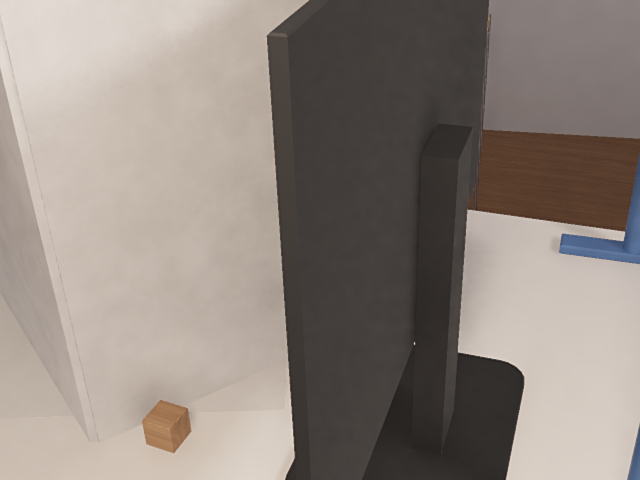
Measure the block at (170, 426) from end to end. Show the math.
Actual size: about 4.3 cm
Endpoints: (144, 418), (189, 433)
Size in pixels = sqrt((189 - 144)^2 + (433 - 418)^2) = 47 px
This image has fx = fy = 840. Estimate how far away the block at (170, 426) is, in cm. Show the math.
Distance = focal length * actual size / size in pixels = 840 * 4.3 / 47 = 76.9 cm
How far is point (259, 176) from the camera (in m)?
0.704
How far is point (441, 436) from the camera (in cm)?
68.2
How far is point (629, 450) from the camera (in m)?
0.703
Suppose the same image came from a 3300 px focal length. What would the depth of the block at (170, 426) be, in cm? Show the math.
Distance = focal length * actual size / size in pixels = 3300 * 4.3 / 47 = 301.9 cm
